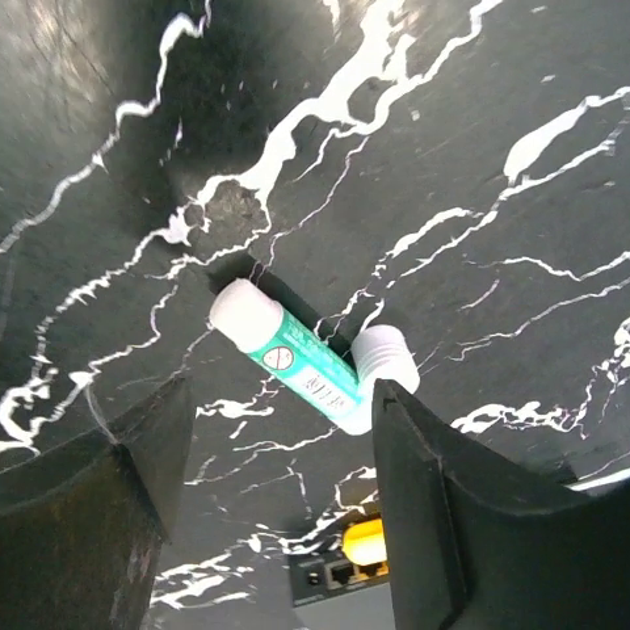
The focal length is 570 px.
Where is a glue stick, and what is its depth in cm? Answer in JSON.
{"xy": [260, 327], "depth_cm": 17.4}
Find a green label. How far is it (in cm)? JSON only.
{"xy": [294, 357], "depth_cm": 18.3}
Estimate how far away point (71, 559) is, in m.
0.07
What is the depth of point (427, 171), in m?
0.17
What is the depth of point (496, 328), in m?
0.21
